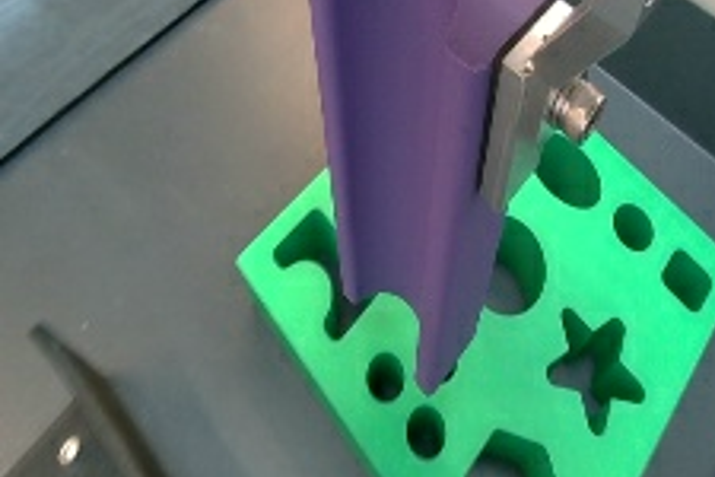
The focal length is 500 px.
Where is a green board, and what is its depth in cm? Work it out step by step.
Pixel: (605, 300)
Edge pixels: (357, 445), (692, 220)
Apparent size = sqrt((692 - 357)^2 + (445 - 220)^2) = 404 px
Real size: about 24.3 cm
Distance = focal length * real size / apparent size = 500 * 24.3 / 404 = 30.1 cm
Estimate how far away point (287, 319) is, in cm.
29.2
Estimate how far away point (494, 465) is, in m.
0.307
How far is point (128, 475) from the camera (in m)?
0.248
